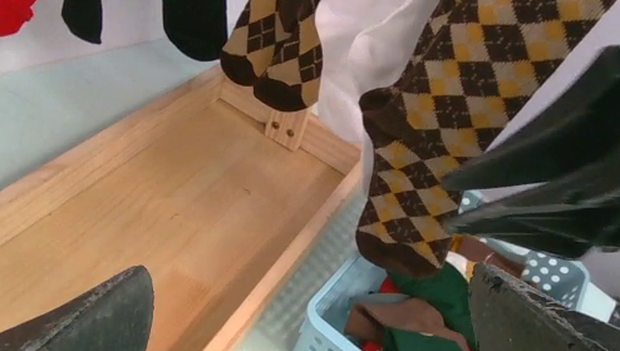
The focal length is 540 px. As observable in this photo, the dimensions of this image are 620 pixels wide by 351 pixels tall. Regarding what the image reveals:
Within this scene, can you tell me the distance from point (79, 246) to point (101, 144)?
10.4cm

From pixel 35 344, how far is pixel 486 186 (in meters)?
0.28

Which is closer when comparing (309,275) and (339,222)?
(309,275)

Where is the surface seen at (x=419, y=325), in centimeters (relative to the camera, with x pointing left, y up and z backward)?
(-10.2, -13.9, -48.9)

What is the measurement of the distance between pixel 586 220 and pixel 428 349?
215 mm

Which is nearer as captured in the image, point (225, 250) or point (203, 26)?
point (225, 250)

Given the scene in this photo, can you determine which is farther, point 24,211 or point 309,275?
point 309,275

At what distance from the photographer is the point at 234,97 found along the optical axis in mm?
712

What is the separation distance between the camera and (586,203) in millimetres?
259

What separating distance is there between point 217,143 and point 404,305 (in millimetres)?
301

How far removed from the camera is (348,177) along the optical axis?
2.047ft

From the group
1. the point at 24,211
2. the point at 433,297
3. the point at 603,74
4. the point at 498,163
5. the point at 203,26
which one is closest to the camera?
the point at 603,74

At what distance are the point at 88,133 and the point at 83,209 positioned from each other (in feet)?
0.40

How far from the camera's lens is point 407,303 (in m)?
0.51

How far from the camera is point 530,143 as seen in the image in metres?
0.29

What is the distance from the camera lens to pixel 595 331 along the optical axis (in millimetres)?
92

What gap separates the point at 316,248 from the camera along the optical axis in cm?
59.6

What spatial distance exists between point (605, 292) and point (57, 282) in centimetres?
72.2

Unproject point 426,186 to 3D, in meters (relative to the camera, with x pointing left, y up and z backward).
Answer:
(-0.090, -0.009, -0.419)

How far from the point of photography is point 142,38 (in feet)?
2.53

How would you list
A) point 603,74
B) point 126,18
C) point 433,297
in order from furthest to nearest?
point 126,18 > point 433,297 > point 603,74

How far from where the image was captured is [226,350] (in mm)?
414

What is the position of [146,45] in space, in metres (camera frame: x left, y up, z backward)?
(0.230, 0.182, -0.774)
